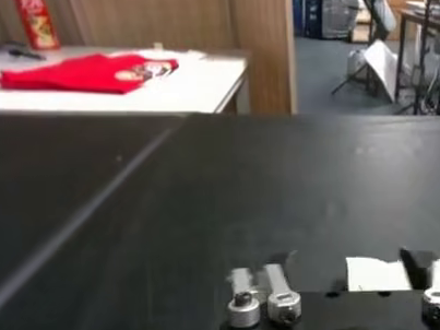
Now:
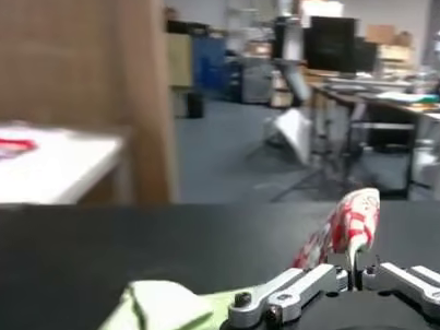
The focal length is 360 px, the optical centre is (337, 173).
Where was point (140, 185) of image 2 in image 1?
[258, 109]
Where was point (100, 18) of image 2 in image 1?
out of view
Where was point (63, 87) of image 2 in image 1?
[182, 13]
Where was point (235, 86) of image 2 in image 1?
[313, 21]
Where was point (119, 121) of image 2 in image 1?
[231, 48]
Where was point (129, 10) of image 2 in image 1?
out of view
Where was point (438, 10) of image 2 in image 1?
out of view
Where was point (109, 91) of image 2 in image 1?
[222, 16]
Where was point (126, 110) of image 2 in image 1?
[237, 36]
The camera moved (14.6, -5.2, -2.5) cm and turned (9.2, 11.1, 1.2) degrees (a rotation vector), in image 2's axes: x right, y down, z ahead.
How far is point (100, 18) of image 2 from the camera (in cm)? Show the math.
In image 1: out of view, so can't triangulate
Estimated depth: about 116.9 cm
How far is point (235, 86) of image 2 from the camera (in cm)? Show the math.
In image 1: (313, 21)
Lens distortion: small
Corrected for the turn = (313, 21) rotated by (-9.2, -11.1, -1.2) degrees = (242, 83)
Shift in x = 242 - 235 = 7 px, too small to triangulate
Estimated depth: about 661.6 cm
